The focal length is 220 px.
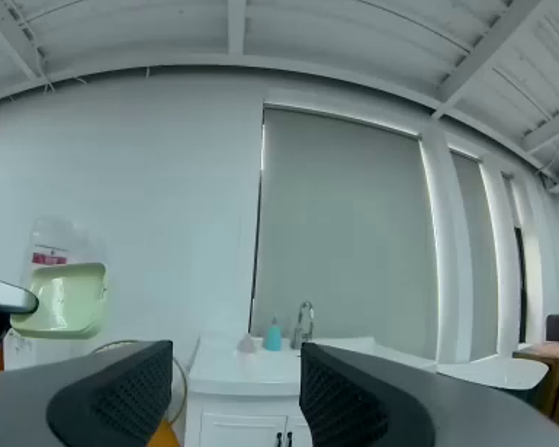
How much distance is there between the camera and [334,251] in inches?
57.30

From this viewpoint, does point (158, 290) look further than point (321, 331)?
No

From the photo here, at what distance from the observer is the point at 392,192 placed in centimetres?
171.5

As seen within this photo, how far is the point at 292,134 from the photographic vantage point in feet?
5.48

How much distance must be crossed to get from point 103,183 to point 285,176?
4.014 ft

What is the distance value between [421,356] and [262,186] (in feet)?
5.66

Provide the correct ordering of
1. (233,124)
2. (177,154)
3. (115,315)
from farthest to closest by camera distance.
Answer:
(233,124)
(177,154)
(115,315)

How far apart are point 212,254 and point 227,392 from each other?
2.383 feet

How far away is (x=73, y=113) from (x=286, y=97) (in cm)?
174.6

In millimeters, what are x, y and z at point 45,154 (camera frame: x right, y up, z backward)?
(-1726, 577, -1062)

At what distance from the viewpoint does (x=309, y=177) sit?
5.187 feet

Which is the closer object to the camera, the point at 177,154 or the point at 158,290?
the point at 158,290

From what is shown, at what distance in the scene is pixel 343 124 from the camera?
181.8 centimetres

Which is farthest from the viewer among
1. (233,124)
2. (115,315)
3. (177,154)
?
(233,124)

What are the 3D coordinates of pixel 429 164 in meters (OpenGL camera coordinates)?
(1.375, 0.541, -1.860)

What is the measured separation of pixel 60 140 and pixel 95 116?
13.15 inches

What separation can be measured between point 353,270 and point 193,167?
1.23m

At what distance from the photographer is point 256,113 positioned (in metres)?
1.48

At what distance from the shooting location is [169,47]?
4.266 feet

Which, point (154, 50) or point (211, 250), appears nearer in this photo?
point (211, 250)

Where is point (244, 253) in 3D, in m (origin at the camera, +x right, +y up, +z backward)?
(-0.189, -0.163, -1.182)

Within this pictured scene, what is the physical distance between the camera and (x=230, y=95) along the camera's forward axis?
4.899ft

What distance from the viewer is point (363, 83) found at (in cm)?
160.8
